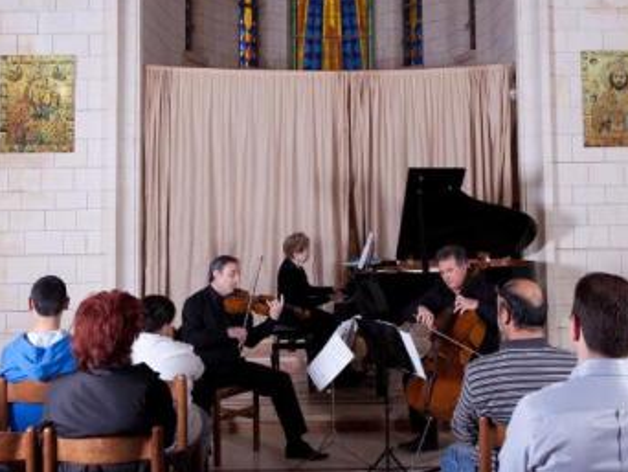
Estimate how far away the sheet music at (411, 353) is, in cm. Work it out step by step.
Endpoints: (403, 328), (422, 379)
Physical size ≈ 25.0 cm
Size in the image = √((422 - 403)² + (379 - 328)²) = 54 px
Focal length ≈ 810 px
Distance from the camera = focal length · physical size / size in the image = 810 · 25.0 / 54 = 375.0 cm
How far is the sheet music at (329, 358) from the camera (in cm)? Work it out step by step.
Endpoints: (358, 326), (313, 385)
Physical size ≈ 36.4 cm
Size in the image = √((358 - 313)² + (385 - 326)²) = 74 px
Distance from the camera = focal length · physical size / size in the image = 810 · 36.4 / 74 = 398.4 cm
